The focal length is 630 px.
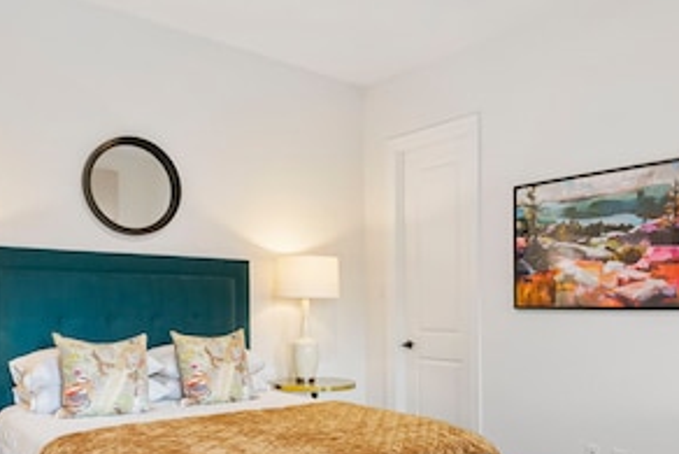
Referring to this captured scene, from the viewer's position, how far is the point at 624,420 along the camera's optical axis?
10.5 feet

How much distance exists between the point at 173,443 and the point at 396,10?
270cm

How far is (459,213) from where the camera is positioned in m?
4.30

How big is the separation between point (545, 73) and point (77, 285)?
9.57 ft

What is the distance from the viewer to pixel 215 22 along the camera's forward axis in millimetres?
3963

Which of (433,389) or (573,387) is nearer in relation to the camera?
(573,387)

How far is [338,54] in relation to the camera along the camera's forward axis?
444 centimetres

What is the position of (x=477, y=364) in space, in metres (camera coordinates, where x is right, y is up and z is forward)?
(0.89, -0.89, 3.97)

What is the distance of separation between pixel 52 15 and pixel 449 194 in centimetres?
261

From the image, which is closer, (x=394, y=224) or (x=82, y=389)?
(x=82, y=389)

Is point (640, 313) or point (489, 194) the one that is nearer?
point (640, 313)

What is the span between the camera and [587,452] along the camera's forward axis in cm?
336

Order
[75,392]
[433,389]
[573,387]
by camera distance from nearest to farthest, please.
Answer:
[75,392] → [573,387] → [433,389]

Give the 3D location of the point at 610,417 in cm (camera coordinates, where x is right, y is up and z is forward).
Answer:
(145, -103, 328)

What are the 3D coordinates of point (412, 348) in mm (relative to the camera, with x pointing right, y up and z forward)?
(530, -892, 4496)

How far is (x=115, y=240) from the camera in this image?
3.72 meters

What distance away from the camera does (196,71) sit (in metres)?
4.15

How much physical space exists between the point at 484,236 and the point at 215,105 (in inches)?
75.8

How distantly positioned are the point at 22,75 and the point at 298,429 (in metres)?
2.44

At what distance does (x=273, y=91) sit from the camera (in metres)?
4.53

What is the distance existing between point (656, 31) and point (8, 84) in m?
3.34

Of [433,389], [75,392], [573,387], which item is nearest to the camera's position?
[75,392]

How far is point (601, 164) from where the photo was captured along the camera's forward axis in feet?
11.4
